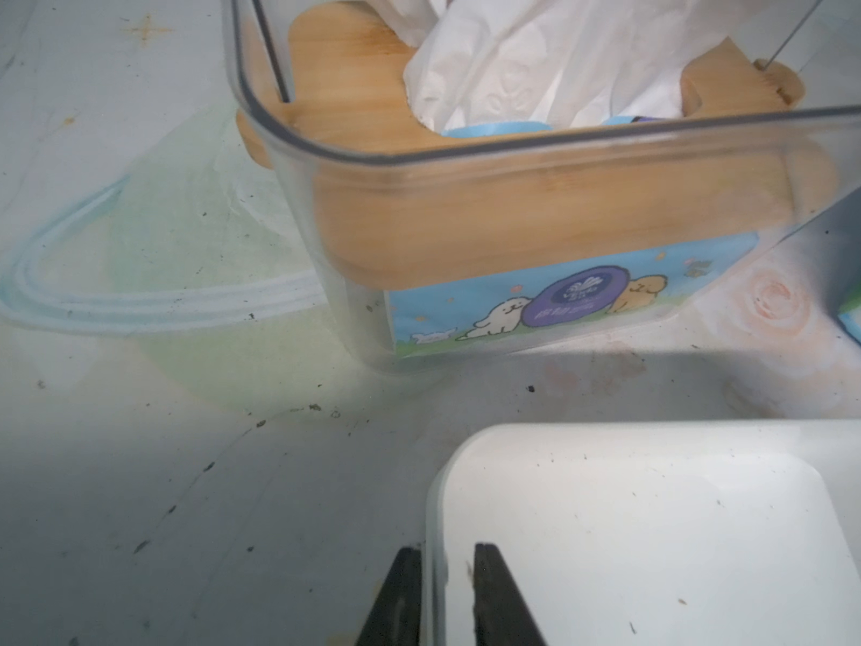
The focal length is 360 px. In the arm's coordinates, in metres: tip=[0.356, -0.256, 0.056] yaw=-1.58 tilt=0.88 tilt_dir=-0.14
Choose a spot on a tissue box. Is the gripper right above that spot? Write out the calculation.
Tissue box: at (446, 227)
Spot straight below the gripper: (431, 539)
Error right in the image ~ -0.006 m (measured in the arm's xy plane; from this camera angle, the point appears right of the landing spot)
Error up in the image ~ 0.066 m
Image right, in the arm's axes = (cos(yaw), sin(yaw)) = (cos(-1.58), sin(-1.58)) = (-0.009, -1.000)
Image up, in the arm's axes = (-sin(yaw), cos(yaw)) = (1.000, -0.009)
Move = error right * image right + error up * image up = -0.006 * (-0.009, -1.000) + 0.066 * (1.000, -0.009) = (0.066, 0.005) m
Target = tip + move = (0.356, -0.256) + (0.066, 0.005) = (0.422, -0.251) m
Length of the move = sqrt(0.066**2 + 0.005**2) = 0.066 m
Lined up (within 0.02 m)? 0.066 >= 0.02, so no
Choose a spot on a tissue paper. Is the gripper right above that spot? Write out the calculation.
Tissue paper: at (565, 63)
Spot straight below the gripper: (431, 539)
Error right in the image ~ 0.026 m
Error up in the image ~ 0.113 m
Image right, in the arm's axes = (cos(yaw), sin(yaw)) = (cos(-1.58), sin(-1.58)) = (-0.009, -1.000)
Image up, in the arm's axes = (-sin(yaw), cos(yaw)) = (1.000, -0.009)
Move = error right * image right + error up * image up = 0.026 * (-0.009, -1.000) + 0.113 * (1.000, -0.009) = (0.113, -0.027) m
Target = tip + move = (0.356, -0.256) + (0.113, -0.027) = (0.469, -0.283) m
Length of the move = sqrt(0.113**2 + (-0.027)**2) = 0.116 m
Lined up (within 0.02 m)? 0.116 >= 0.02, so no
